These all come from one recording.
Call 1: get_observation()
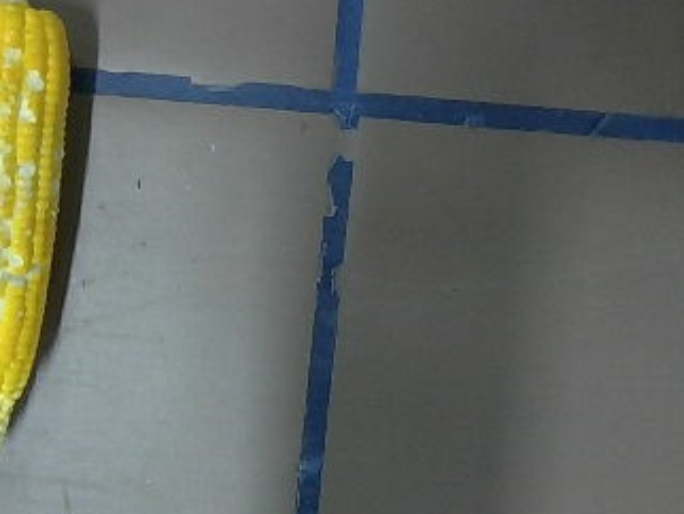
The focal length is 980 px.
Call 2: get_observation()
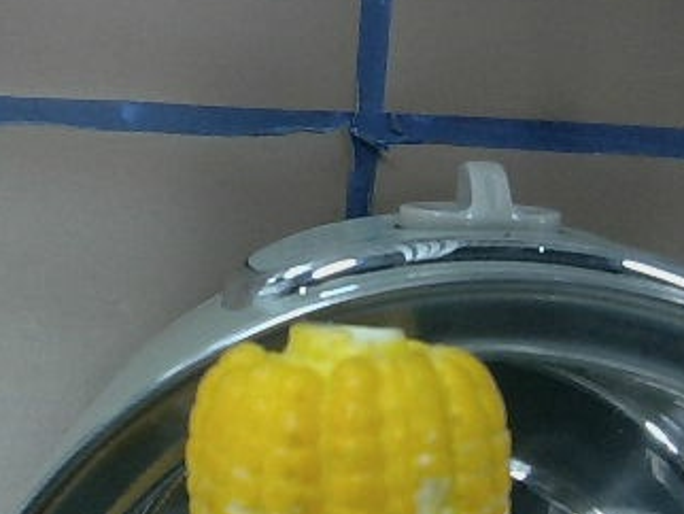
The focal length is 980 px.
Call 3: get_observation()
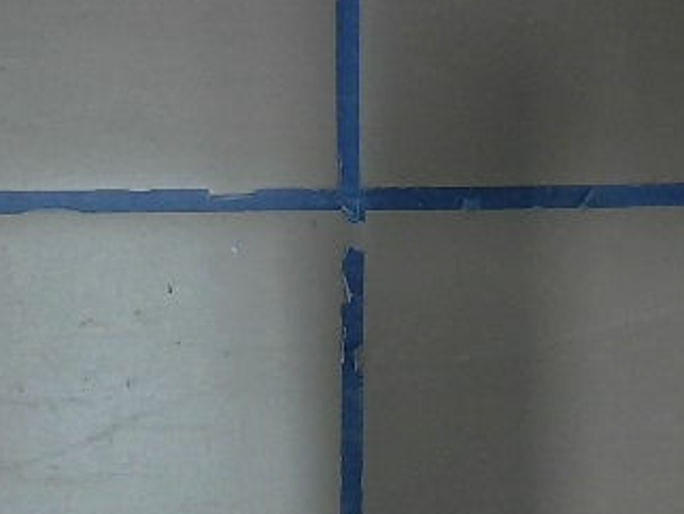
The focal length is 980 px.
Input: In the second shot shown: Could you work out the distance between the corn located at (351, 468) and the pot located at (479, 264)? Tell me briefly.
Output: Around 65 mm, point to point.
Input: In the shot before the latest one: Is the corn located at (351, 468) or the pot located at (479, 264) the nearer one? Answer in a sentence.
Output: I'd say the corn.
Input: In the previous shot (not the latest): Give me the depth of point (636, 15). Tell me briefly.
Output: 329 mm or so.
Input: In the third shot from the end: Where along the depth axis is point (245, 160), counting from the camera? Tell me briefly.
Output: 398 mm or so.
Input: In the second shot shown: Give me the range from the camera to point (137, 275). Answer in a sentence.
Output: The depth is 320 mm.
